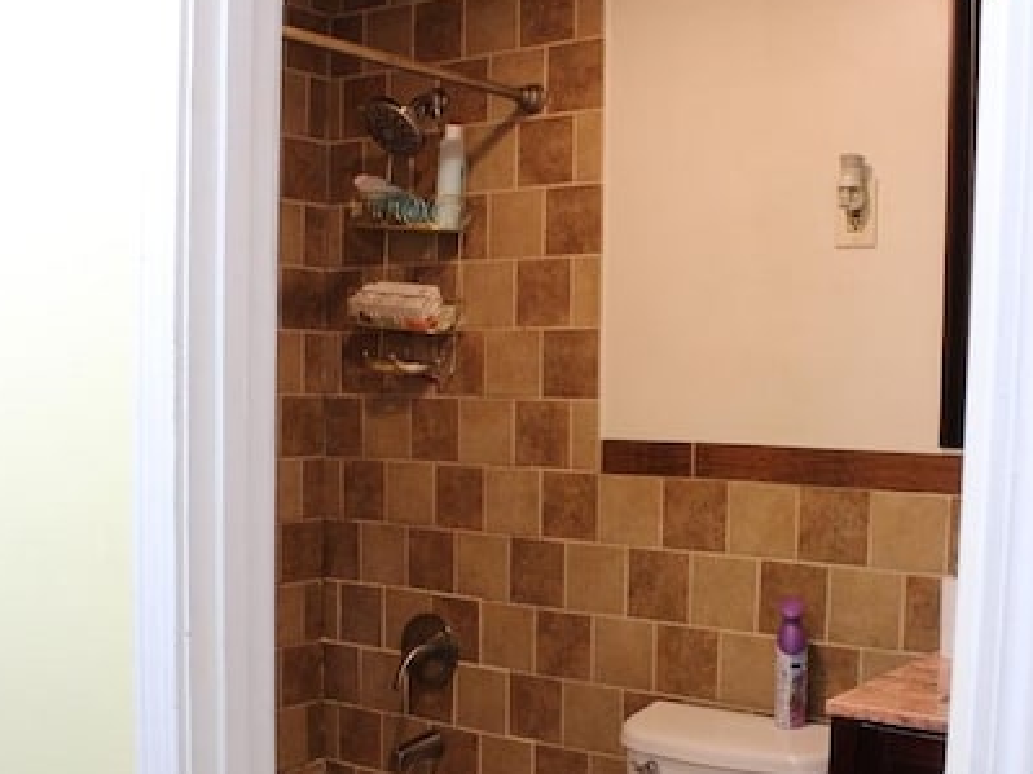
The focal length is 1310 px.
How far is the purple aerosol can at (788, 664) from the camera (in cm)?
243.9
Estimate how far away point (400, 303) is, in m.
2.865
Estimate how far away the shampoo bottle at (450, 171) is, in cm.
278.3
